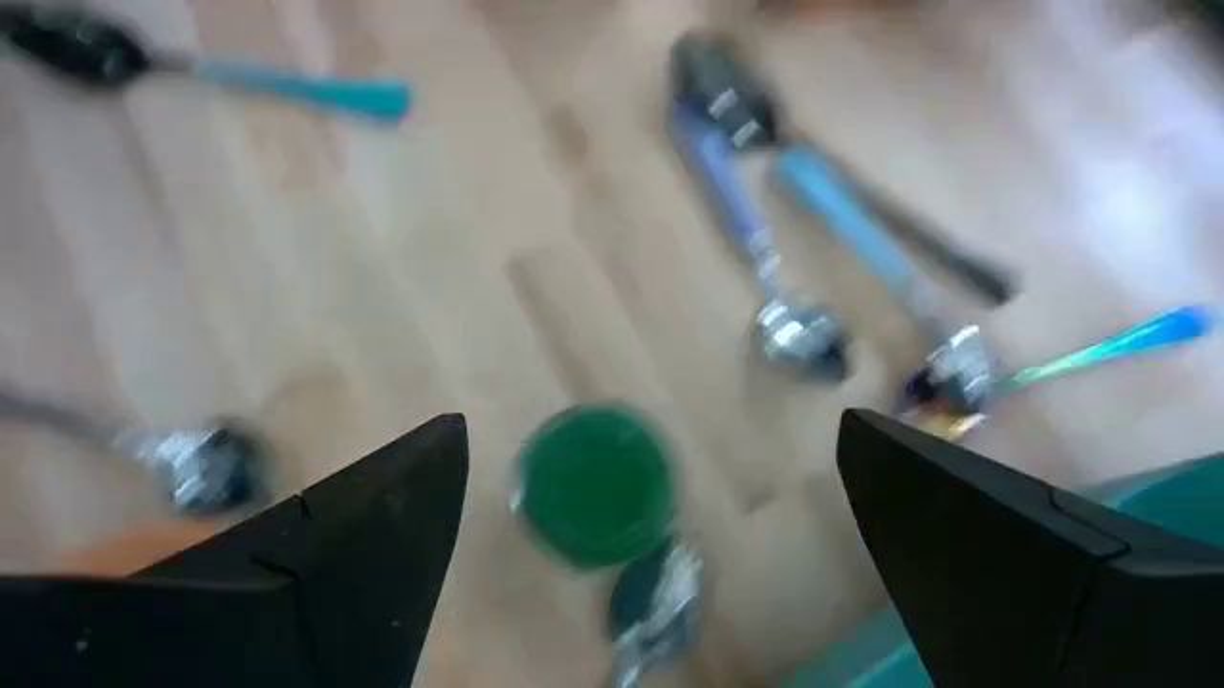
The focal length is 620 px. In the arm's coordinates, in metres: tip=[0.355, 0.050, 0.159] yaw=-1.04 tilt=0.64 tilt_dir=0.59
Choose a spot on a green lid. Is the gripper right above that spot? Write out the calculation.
Green lid: at (597, 484)
Going straight down, the gripper lands at: (656, 470)
Error right in the image: about -0.016 m
Error up in the image: about -0.003 m
Image right, in the arm's axes = (cos(yaw), sin(yaw)) = (cos(-1.04), sin(-1.04)) = (0.506, -0.862)
Image up, in the arm's axes = (-sin(yaw), cos(yaw)) = (0.862, 0.506)
Move = error right * image right + error up * image up = -0.016 * (0.506, -0.862) + (-0.003) * (0.862, 0.506) = (-0.011, 0.012) m
New position = tip + move = (0.355, 0.050) + (-0.011, 0.012) = (0.344, 0.062) m
Distance to move = sqrt((-0.011)^2 + 0.012^2) = 0.016 m
Lined up (within 0.02 m)? 0.016 < 0.02, so yes
